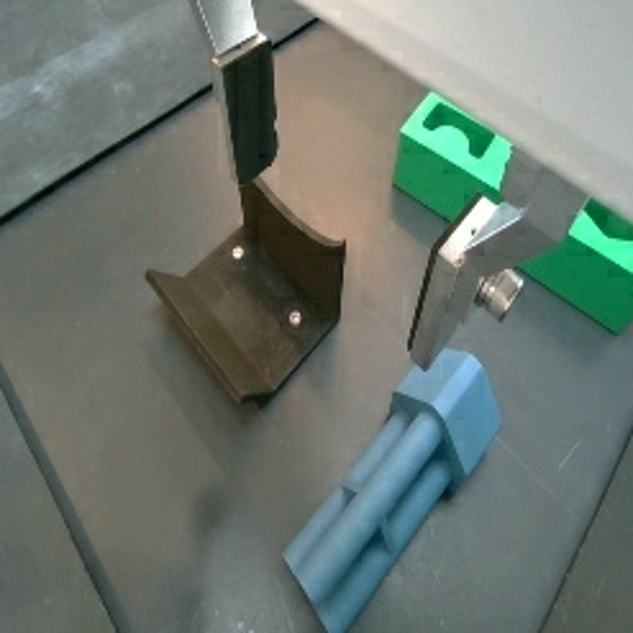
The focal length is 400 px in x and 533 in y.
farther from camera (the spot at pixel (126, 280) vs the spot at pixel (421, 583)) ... The spot at pixel (126, 280)
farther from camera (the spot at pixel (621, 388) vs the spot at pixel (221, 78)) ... The spot at pixel (621, 388)
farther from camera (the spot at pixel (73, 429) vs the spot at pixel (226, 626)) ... The spot at pixel (73, 429)
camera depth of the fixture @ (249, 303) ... 342 mm
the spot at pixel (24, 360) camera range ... 323 mm
